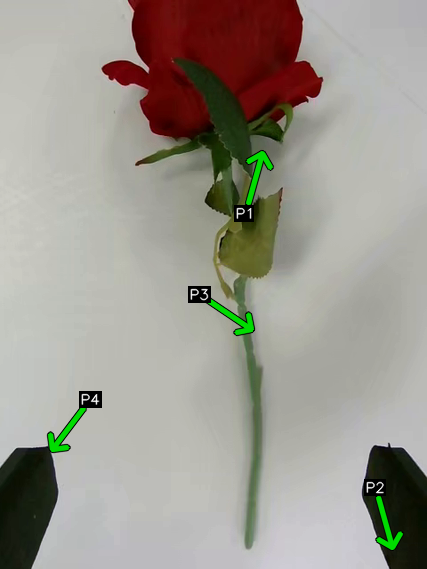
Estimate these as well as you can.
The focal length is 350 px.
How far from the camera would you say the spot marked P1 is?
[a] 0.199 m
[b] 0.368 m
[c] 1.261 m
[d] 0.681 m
a
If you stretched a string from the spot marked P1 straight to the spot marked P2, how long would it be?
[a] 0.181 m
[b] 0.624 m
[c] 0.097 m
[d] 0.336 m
a
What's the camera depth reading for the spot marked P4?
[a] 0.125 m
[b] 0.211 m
b
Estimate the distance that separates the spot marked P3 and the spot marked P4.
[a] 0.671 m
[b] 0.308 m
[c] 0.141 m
c
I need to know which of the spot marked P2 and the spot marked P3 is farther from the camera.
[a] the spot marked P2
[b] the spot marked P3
b
